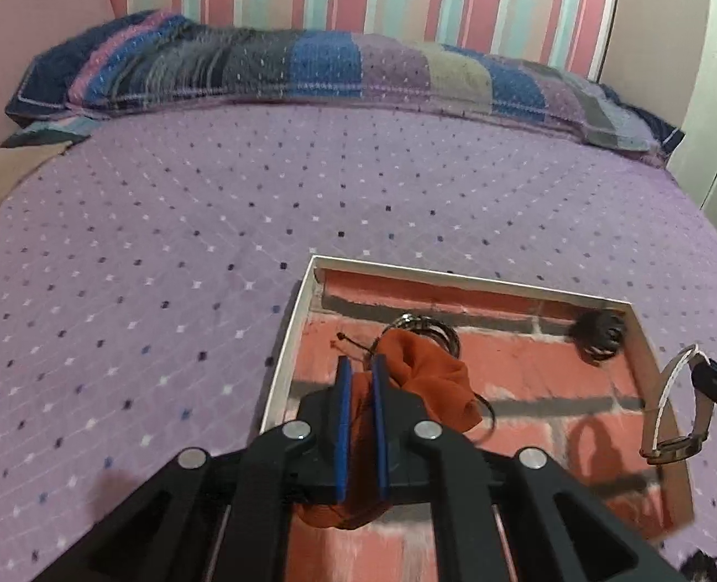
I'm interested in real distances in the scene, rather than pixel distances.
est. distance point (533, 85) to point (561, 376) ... 0.82 m
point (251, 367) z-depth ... 0.24 m
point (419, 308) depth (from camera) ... 0.29 m
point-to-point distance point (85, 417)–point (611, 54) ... 1.94 m
